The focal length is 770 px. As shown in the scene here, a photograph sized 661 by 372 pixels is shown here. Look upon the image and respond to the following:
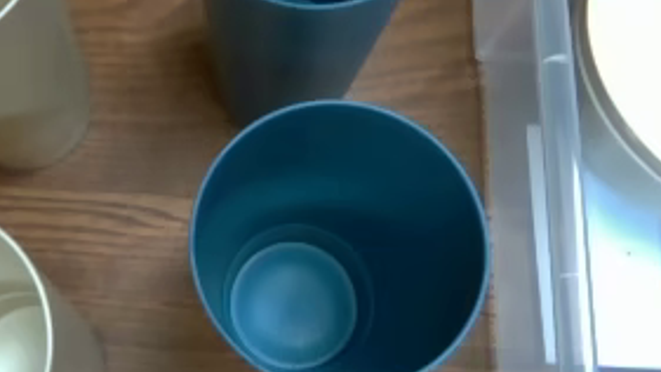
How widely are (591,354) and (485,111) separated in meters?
0.184

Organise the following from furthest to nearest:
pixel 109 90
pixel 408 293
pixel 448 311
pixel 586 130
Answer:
pixel 109 90 → pixel 586 130 → pixel 408 293 → pixel 448 311

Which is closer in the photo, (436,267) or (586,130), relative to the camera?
(436,267)

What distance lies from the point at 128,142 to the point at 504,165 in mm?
195

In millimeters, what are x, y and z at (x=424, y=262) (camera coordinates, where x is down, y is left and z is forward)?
(29, -34, 300)

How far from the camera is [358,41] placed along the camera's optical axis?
0.295 m

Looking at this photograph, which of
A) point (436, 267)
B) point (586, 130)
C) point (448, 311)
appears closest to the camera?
point (448, 311)

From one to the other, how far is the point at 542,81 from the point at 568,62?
0.038 feet

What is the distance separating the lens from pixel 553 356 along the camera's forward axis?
0.288 metres

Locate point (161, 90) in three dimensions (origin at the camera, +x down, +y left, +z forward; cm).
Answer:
(-5.3, 9.5, 41.5)

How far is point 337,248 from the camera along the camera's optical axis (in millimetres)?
382

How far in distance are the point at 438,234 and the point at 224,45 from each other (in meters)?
0.119

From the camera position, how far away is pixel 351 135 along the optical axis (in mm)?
265

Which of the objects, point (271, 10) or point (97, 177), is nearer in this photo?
point (271, 10)

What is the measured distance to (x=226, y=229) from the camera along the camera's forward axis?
0.994 ft

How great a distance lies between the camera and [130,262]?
38.8 cm

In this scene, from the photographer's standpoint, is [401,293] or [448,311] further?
[401,293]

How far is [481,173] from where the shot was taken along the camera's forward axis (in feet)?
1.396

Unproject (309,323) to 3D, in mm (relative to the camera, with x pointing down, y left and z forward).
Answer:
(67, 12, 383)

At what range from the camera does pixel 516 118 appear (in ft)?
1.219

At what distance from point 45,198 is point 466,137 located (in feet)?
0.751

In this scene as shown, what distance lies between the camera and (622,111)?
330mm

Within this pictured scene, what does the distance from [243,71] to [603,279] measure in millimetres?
215
